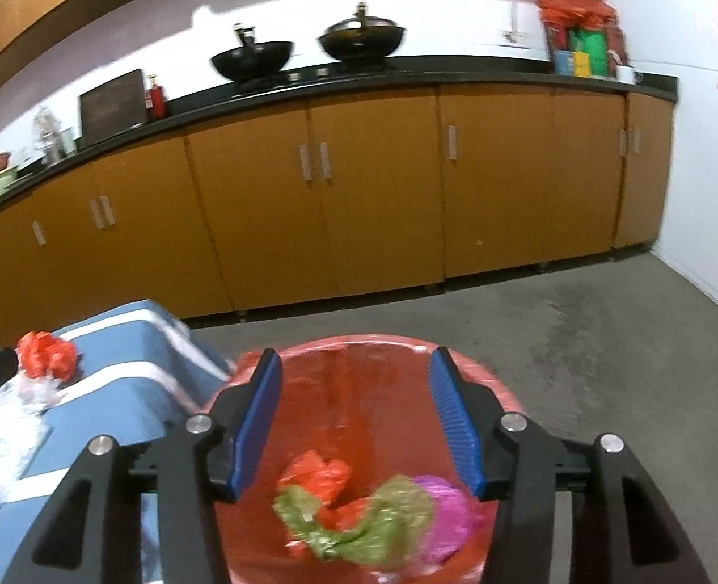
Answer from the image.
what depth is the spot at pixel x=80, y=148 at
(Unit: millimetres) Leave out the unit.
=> 1187
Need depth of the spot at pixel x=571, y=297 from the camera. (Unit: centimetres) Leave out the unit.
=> 111.3
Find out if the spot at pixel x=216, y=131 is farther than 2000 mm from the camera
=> No
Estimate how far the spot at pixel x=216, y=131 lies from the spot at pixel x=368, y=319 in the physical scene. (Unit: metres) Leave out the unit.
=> 0.775
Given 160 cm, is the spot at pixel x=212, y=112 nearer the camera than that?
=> Yes
